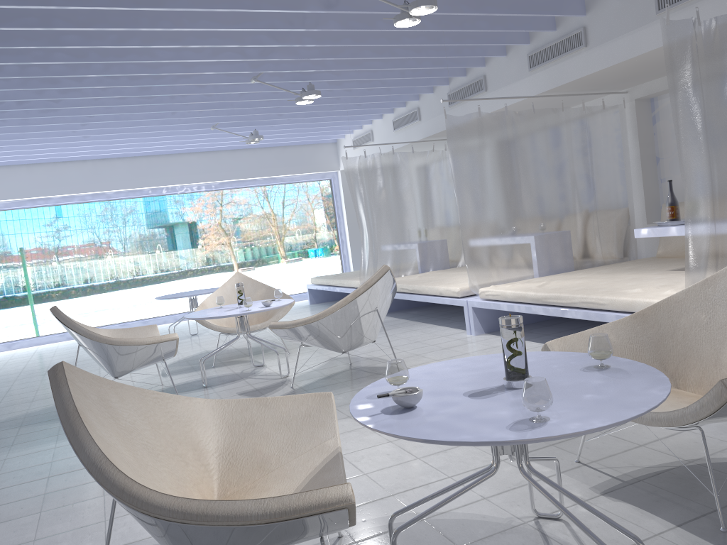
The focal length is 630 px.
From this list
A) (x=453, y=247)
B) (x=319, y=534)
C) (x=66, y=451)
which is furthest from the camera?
(x=453, y=247)

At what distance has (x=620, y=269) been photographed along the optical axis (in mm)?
5207

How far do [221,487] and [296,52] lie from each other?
13.3 ft

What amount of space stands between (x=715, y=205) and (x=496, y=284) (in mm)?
2253

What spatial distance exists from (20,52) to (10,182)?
463 centimetres

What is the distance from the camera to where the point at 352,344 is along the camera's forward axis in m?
4.17

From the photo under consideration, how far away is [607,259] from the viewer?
586 cm

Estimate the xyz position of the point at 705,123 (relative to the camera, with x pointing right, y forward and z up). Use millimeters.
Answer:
(1748, 3220, 761)

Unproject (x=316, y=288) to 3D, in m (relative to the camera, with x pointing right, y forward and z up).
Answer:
(-0.66, 8.93, -0.23)

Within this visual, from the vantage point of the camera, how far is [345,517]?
4.45 ft

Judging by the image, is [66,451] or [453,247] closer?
[66,451]

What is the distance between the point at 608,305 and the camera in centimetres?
386

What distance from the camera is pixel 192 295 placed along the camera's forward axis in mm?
6896

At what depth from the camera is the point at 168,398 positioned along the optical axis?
198 centimetres

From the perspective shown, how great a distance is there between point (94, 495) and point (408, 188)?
5.43 m

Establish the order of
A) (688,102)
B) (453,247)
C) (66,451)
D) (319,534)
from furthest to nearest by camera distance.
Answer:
(453,247), (66,451), (688,102), (319,534)

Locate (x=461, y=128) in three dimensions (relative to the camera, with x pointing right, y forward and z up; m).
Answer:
(0.81, 5.25, 1.20)

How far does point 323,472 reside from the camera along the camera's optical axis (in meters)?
1.86

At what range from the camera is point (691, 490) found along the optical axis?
2.10 m

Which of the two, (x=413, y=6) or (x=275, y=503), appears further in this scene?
(x=413, y=6)

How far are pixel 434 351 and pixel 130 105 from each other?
3704 mm

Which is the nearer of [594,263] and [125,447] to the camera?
[125,447]

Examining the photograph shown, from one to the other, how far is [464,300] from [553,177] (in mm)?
1418
